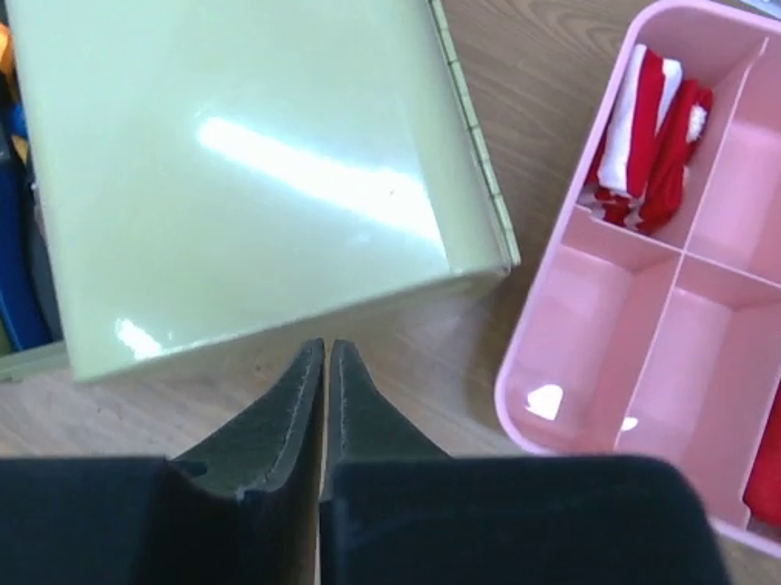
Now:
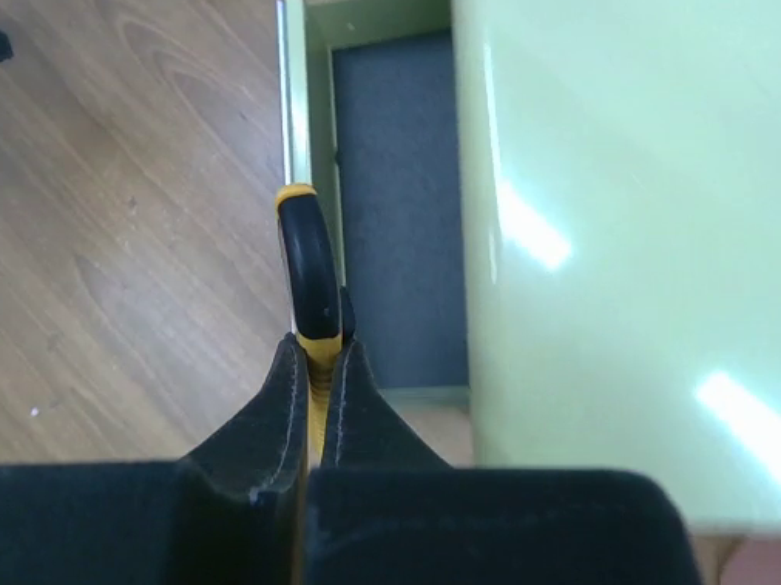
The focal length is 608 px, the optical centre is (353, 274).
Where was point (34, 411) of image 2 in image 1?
out of view
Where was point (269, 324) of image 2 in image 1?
hidden
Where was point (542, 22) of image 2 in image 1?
out of view
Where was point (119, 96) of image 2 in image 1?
out of view
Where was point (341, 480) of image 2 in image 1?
on the gripper
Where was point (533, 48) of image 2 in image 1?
out of view
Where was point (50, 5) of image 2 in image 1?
out of view
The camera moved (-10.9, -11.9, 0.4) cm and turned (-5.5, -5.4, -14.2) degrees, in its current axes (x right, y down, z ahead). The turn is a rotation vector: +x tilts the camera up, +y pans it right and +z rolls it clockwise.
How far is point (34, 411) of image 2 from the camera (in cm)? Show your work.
Match in image 1: out of view, so can't triangulate
Depth by eye: about 43.3 cm
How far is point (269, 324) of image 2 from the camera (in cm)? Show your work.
Match in image 1: hidden, so can't triangulate
Depth by eye: about 40.8 cm
